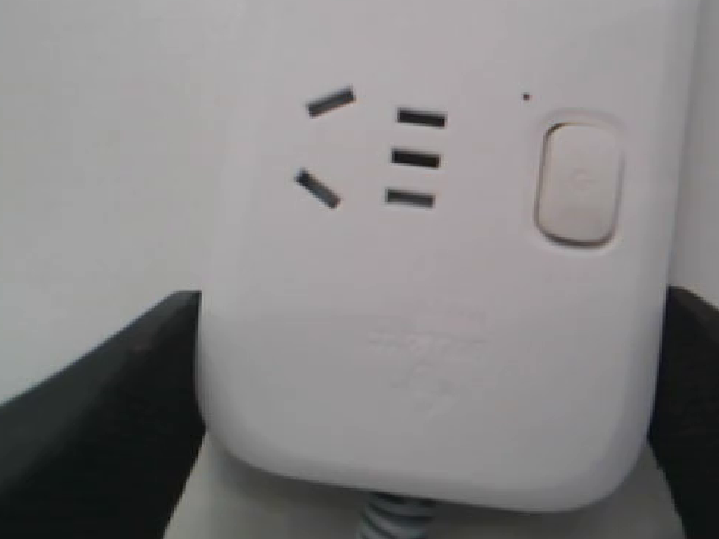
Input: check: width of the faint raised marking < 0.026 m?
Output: Yes.
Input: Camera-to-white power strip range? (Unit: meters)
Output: From where the picture was taken, the white power strip is about 0.113 m away.
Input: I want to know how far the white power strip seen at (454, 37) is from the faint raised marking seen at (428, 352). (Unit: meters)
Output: The distance from the white power strip to the faint raised marking is 0.049 m.
